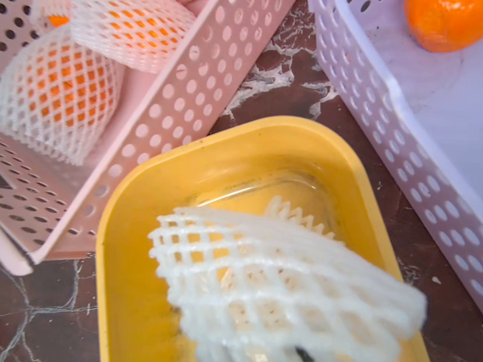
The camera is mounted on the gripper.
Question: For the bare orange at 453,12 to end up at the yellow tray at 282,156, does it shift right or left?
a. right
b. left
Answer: b.

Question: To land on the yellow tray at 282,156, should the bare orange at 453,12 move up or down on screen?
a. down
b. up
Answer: a.

